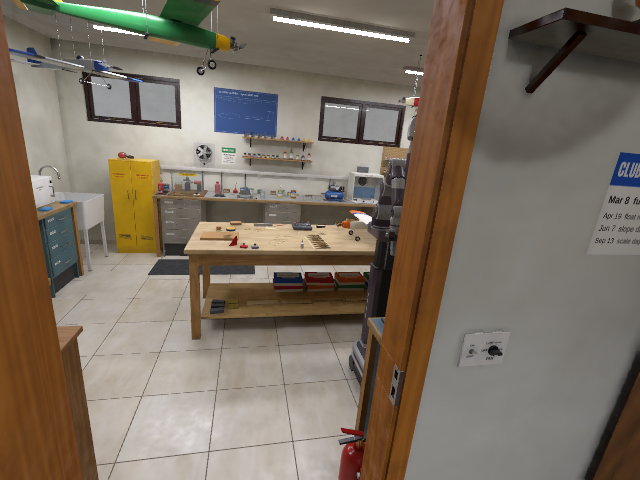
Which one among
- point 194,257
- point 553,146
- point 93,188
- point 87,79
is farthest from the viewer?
point 93,188

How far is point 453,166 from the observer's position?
73.9 centimetres

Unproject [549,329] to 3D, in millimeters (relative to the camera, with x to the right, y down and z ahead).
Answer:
(689, 269, 977)

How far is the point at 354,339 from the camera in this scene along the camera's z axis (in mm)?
3036

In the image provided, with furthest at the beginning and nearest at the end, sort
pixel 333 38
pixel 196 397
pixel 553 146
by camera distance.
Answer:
pixel 333 38 > pixel 196 397 > pixel 553 146

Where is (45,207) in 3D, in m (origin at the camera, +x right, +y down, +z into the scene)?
(-2.684, -0.318, 3.183)

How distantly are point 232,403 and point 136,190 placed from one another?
339.7cm

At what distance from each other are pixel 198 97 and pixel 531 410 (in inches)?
195.94

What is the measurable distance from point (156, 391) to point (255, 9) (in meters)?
2.968

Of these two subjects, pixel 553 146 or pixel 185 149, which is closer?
pixel 553 146

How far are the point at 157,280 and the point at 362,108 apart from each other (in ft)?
12.655

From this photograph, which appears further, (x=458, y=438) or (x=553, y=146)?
(x=458, y=438)

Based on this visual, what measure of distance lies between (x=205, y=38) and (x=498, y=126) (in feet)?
6.071

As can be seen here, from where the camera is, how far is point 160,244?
15.004ft

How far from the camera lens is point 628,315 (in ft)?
3.384

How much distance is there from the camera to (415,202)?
0.838 m

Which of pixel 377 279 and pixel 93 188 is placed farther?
pixel 93 188

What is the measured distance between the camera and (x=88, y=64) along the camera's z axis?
3.038 meters

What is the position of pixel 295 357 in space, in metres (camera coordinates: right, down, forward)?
(-0.204, 0.980, 2.715)

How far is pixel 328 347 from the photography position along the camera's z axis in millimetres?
2885

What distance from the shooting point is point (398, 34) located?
9.129 feet

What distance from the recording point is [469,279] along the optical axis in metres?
0.859

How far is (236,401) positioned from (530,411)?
178.5 centimetres
